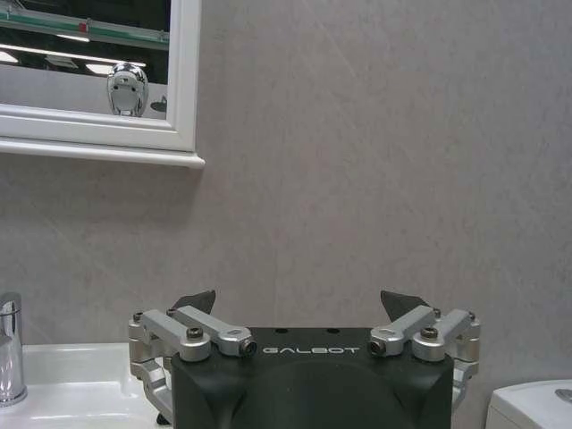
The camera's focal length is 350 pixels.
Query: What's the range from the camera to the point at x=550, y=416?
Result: 823 mm
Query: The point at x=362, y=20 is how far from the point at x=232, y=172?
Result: 442 mm
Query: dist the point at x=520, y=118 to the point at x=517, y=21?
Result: 232 mm
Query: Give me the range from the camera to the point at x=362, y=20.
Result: 766 mm
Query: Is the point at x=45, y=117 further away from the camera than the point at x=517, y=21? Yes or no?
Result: No
